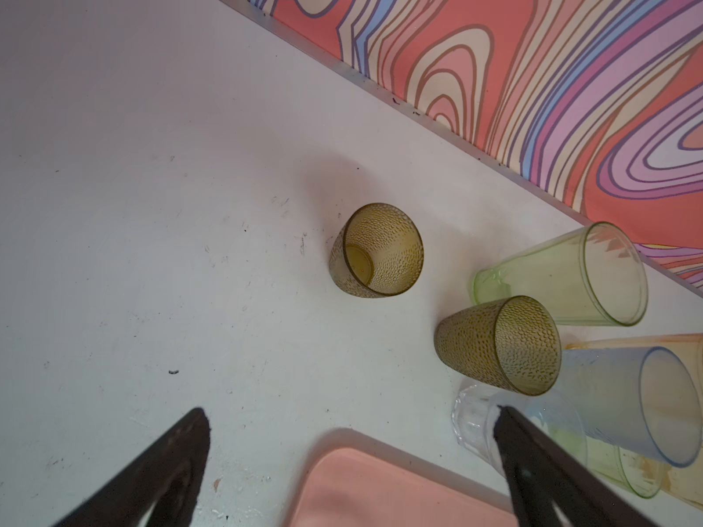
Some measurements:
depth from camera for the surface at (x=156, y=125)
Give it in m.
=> It's 0.270 m away.
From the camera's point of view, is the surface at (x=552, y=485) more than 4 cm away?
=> yes
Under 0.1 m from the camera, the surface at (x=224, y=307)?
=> no
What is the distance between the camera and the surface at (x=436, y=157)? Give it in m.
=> I'd estimate 0.388 m.
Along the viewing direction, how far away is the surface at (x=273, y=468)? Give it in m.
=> Approximately 0.250 m.
